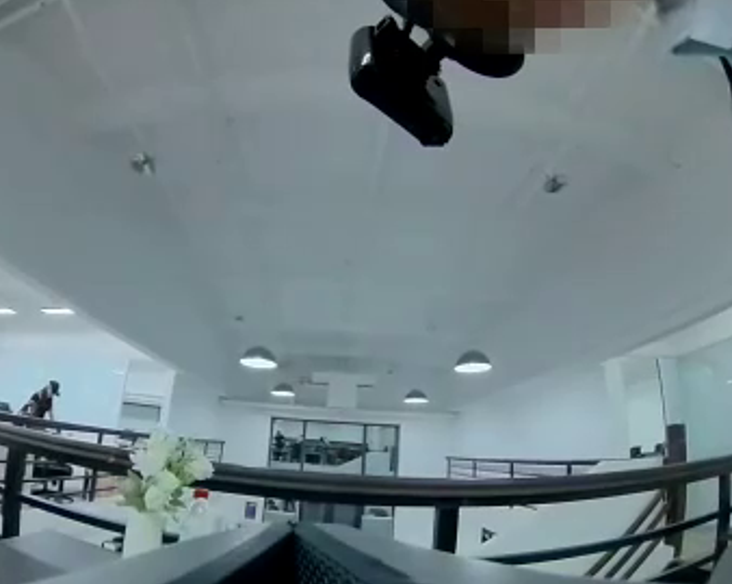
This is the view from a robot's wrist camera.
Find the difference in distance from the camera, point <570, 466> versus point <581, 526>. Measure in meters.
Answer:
1.98 m
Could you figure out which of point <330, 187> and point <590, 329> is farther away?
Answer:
point <590, 329>
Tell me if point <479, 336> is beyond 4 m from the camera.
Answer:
yep
